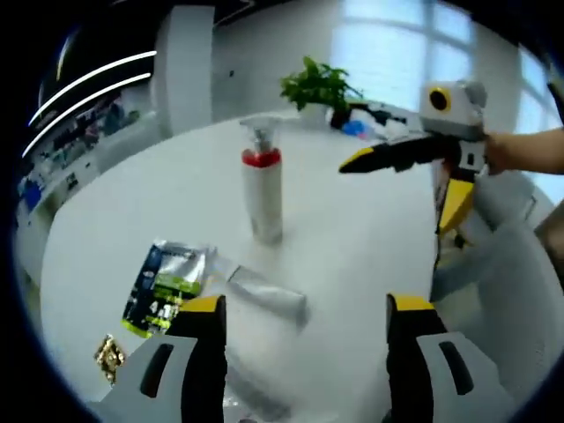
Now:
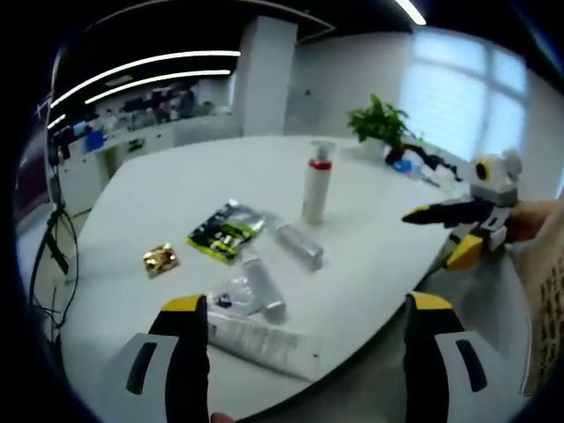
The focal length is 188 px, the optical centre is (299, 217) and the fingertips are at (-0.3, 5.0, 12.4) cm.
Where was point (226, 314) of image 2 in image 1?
out of view
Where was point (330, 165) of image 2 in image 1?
[277, 155]
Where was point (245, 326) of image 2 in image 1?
out of view
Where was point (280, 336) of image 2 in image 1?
out of view
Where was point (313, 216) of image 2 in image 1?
[268, 232]
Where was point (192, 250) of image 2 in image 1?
[134, 337]
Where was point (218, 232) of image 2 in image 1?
[153, 301]
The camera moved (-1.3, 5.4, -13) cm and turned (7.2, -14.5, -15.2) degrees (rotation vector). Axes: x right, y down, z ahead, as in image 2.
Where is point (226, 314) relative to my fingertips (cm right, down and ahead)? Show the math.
Same point in image 1: out of view, so can't triangulate
Depth by eye ≈ 18.5 cm
Right of the camera ≈ -8.5 cm
Down from the camera ≈ 11.3 cm
From the fingertips = (right, down, depth) - fingertips = (-8.5, 11.3, 18.5) - (-0.3, 5.0, 12.4) = (-8.2, 6.3, 6.1) cm
Between the fingers? no
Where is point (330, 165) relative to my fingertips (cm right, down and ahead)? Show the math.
Same point in image 1: (277, 155)
Lens distortion: small
With the camera's turn undone = (277, 155) rotated by (-7.2, 14.5, 15.2) degrees = (338, 182)
Shift in y = 182 - 165 = 17 px
Pixels from centre = 182 - 217 = -35 px
Depth = (focal length · move down - pixels from centre · move ahead) / shift = (188 · 5.4 - (-35) · (-13)) / 17 = (1015.2 - 455) / 17 = 560.2 / 17 = 33.0 cm
Right of the camera ≈ 5.5 cm
Down from the camera ≈ -9.4 cm
From the fingertips = (right, down, depth) - fingertips = (5.5, -9.4, 33.0) - (-0.3, 5.0, 12.4) = (5.8, -14.4, 20.6) cm
Between the fingers? no
